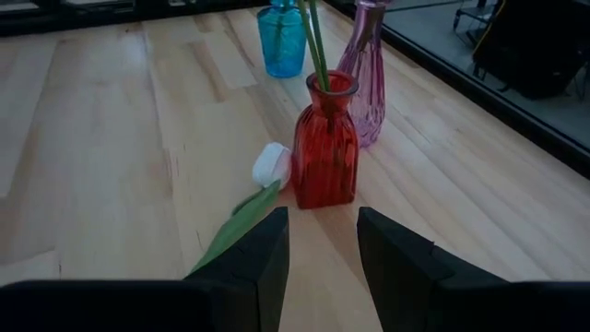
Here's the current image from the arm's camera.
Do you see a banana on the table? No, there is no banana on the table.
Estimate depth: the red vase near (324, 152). 23.4 cm.
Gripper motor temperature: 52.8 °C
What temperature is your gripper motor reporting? 52.8 °C
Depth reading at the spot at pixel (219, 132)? 33.7 cm.
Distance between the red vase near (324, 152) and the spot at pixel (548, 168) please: 25.5 cm.
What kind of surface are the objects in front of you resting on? A light wooden tabletop
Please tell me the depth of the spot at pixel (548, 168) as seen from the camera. 31.2 cm.
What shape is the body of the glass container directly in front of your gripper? It has a boxy, ribbed body that narrows to a short neck with a flared rim.
